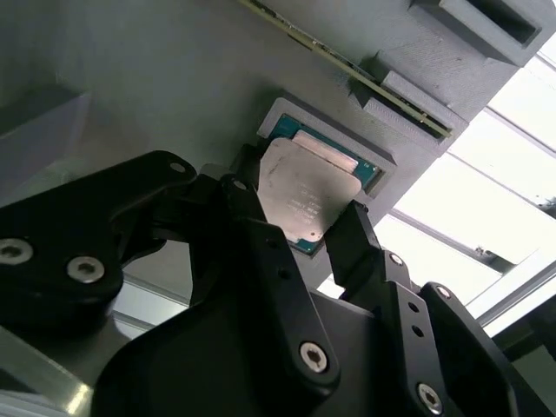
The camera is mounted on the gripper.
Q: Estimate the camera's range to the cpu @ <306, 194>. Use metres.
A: about 0.15 m
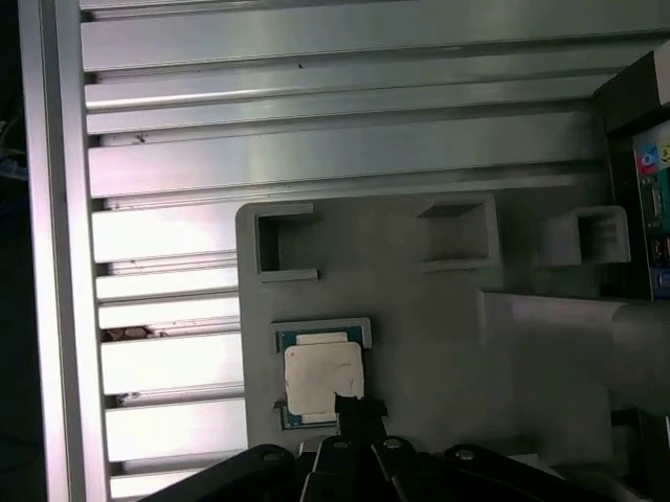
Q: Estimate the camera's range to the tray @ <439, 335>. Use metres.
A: about 0.25 m
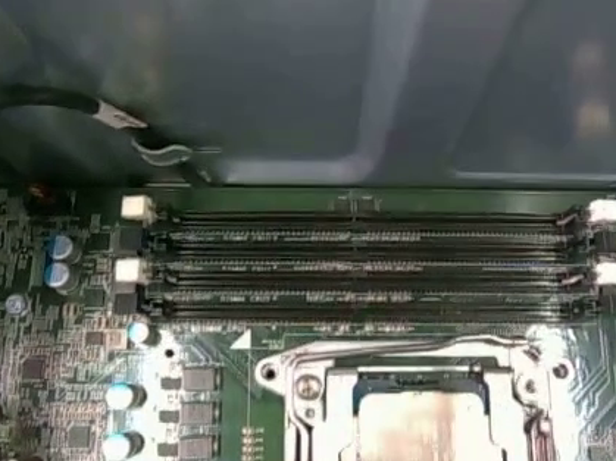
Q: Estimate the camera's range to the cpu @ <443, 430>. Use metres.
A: about 0.17 m
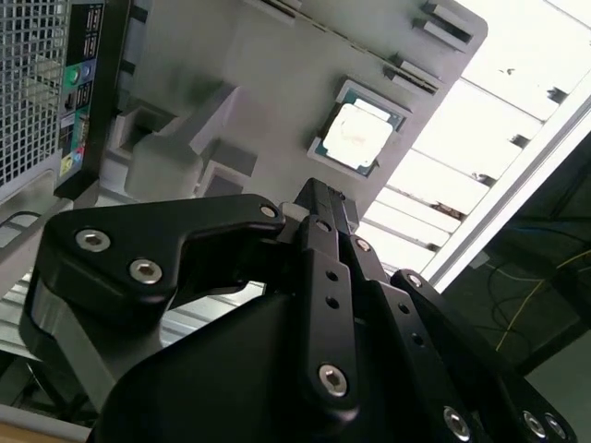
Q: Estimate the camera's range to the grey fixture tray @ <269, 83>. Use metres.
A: about 0.27 m
